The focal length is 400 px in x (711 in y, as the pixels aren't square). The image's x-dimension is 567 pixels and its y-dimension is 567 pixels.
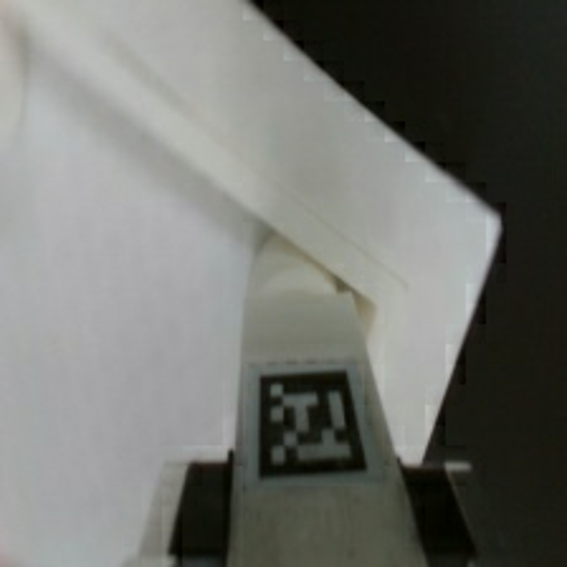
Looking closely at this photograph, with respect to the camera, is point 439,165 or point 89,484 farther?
point 89,484

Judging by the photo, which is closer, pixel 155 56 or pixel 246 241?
pixel 155 56

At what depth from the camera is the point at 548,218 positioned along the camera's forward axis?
0.476ft

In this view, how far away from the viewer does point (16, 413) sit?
0.157m

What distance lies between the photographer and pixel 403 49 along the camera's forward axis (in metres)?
0.134

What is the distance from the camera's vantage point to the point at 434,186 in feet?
0.376

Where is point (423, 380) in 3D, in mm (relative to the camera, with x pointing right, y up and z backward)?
(43, -18, -126)

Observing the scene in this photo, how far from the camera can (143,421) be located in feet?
0.517

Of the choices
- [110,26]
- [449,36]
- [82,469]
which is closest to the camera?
[110,26]

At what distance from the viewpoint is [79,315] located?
0.489 ft

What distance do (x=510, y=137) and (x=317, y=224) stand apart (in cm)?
7.5

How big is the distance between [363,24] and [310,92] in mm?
35

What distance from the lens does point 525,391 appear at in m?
0.158

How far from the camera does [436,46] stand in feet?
0.439

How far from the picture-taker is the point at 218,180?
0.375 feet

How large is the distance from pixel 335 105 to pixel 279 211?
0.023 m

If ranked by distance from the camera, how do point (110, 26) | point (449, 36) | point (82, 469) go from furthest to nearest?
point (82, 469) > point (449, 36) > point (110, 26)

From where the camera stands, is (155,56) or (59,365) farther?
(59,365)

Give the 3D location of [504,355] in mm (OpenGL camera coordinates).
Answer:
(84, -17, -155)

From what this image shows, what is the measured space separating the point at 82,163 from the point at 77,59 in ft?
0.107

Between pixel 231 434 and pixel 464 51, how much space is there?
0.115 meters

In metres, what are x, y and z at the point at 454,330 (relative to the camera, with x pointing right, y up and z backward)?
(0.051, -0.009, -0.123)

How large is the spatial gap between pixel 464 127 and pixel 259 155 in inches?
2.92
